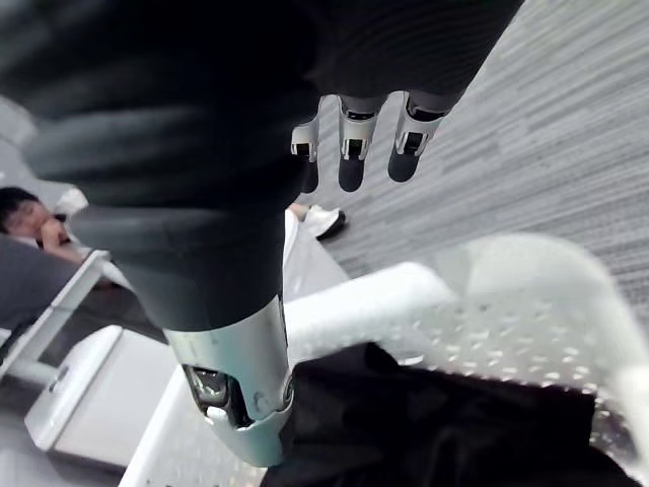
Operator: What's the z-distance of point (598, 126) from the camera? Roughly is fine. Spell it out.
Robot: Sixty-three centimetres.
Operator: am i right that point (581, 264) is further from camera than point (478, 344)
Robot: No.
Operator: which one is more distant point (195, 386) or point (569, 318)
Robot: Point (569, 318).
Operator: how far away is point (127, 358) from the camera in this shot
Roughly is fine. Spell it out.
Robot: Forty-one centimetres.
